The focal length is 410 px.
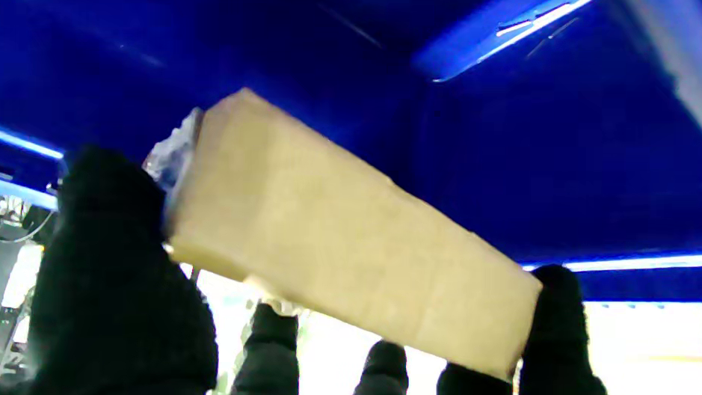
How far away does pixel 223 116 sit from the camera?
0.235ft

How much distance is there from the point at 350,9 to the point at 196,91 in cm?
10.0

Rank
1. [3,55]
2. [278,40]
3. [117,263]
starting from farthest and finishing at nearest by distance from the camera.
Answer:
[278,40], [3,55], [117,263]

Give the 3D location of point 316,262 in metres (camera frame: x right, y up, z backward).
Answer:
(-0.007, -0.013, -0.079)

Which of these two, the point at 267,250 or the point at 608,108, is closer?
the point at 267,250

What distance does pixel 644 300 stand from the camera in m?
0.14

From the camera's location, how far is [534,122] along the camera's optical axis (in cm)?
20.0

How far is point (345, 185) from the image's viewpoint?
0.08 m

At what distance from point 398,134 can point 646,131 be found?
0.13 meters

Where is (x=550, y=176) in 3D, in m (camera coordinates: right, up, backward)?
(0.089, 0.009, -0.182)

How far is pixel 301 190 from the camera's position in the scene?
77 millimetres

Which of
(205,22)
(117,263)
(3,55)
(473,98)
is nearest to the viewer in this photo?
(117,263)

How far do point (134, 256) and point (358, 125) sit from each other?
7.04 inches

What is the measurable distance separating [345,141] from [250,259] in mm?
162

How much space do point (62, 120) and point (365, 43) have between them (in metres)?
0.16

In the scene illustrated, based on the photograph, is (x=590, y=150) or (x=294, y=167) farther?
(x=590, y=150)

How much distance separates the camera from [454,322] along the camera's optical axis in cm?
9.5

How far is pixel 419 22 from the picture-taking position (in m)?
0.23

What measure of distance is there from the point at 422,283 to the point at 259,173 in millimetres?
43

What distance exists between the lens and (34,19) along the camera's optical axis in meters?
0.15

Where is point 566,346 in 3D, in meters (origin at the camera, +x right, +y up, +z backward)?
(0.055, -0.038, -0.101)

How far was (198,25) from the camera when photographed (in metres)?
0.19

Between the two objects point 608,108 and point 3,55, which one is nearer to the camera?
point 3,55
